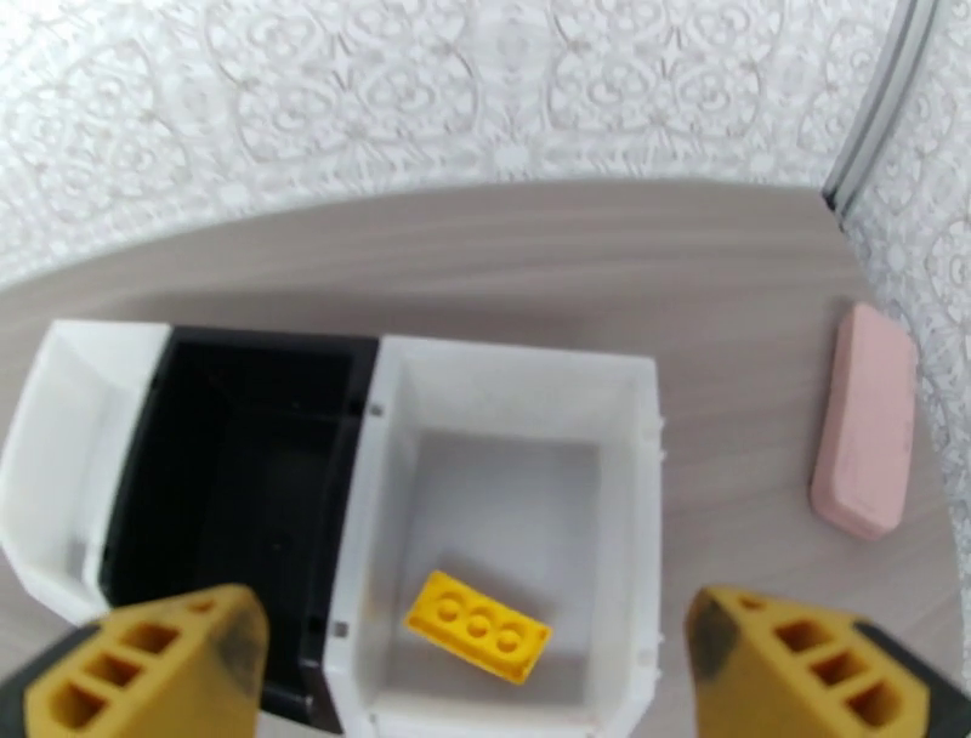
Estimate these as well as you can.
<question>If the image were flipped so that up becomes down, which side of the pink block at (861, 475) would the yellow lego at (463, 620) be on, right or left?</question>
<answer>left</answer>
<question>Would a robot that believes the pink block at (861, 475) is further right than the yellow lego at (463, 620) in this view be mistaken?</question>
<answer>no</answer>
